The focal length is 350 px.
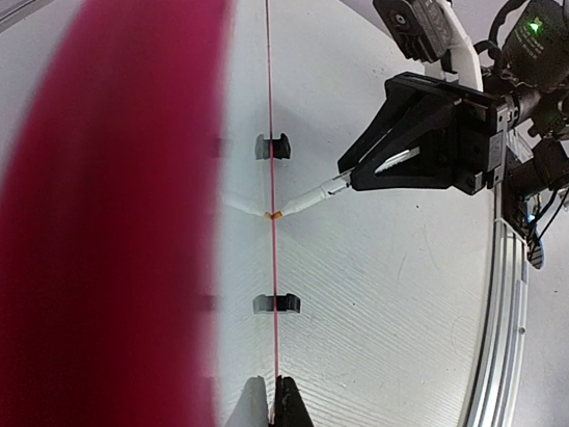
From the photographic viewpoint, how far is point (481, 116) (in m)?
0.198

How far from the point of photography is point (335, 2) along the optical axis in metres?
0.581

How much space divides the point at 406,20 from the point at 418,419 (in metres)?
0.364

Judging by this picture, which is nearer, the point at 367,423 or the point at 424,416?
the point at 367,423

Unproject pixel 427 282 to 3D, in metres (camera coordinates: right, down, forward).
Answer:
(0.169, 0.081, 0.391)

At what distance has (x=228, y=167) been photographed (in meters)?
0.335

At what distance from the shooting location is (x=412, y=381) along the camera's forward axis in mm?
329

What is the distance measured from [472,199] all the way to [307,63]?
1.077 feet

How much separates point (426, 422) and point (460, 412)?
0.062 metres

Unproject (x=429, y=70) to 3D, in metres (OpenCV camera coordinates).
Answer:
(0.109, -0.106, 0.236)

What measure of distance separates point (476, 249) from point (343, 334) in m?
0.272

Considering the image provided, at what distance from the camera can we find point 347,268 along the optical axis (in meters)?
0.349

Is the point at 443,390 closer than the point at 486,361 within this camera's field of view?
Yes

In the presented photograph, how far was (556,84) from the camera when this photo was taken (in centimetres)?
19.6

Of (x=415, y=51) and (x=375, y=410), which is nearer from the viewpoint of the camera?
(x=415, y=51)

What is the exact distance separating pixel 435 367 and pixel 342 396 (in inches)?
5.18

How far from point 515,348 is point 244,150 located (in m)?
0.453

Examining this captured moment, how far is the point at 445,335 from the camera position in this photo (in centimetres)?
37.4

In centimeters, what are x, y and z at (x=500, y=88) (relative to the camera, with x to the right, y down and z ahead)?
(17.0, -9.6, 23.0)

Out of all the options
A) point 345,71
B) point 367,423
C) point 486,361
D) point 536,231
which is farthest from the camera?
point 536,231

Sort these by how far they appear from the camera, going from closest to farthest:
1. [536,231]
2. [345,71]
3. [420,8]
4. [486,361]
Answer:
[420,8] → [486,361] → [345,71] → [536,231]

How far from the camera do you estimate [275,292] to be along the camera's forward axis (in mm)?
306

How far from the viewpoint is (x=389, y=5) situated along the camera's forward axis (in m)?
0.181
